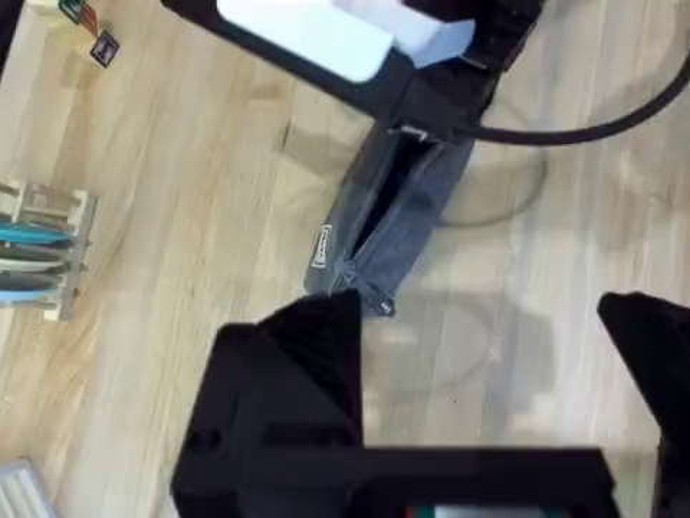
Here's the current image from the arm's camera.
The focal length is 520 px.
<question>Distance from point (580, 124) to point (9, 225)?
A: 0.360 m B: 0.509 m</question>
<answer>B</answer>
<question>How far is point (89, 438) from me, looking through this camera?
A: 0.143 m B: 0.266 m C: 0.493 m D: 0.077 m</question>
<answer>C</answer>
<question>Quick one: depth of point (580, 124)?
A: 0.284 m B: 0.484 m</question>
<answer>B</answer>
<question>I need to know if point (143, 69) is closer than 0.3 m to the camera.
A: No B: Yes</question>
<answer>A</answer>
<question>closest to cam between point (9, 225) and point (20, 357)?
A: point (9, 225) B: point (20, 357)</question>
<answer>A</answer>
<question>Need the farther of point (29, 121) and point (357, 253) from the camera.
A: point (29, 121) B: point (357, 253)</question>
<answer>A</answer>
